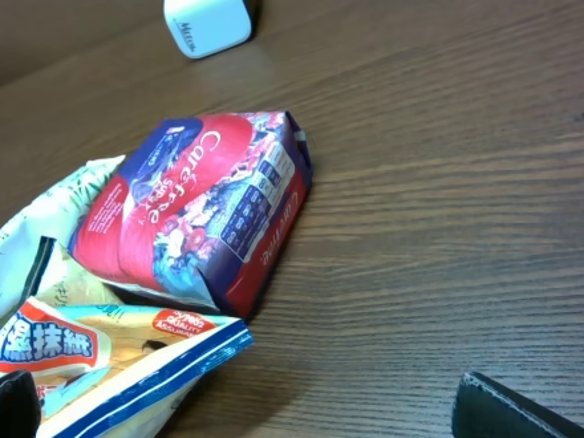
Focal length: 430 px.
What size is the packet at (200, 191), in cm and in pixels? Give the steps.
Actual size: about 12.5 cm
Edge pixels: (152, 296), (236, 114)
Apparent size = sqrt((236 - 152)^2 + (296 - 114)^2) = 200 px
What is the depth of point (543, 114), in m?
0.24
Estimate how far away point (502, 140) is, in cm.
24.7
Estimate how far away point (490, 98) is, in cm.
26.9
